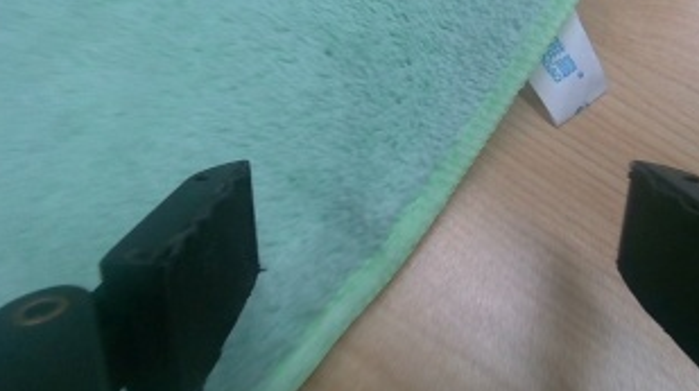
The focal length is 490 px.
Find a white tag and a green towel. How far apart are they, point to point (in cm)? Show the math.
White tag: pixel (566, 80), depth ≈ 13.8 cm
Green towel: pixel (168, 32), depth ≈ 14.8 cm
Difference across the image ≈ 11.7 cm
Depth difference = 14.8 - 13.8 = 1.0 cm
Distance = sqrt(difference across the image^2 + depth difference^2) = sqrt(11.7^2 + 1.0^2) = 11.7 cm
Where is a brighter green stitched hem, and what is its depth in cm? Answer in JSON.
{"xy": [367, 281], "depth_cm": 11.7}
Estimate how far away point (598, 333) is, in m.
0.112
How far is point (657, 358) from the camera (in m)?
0.109
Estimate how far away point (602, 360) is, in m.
0.109
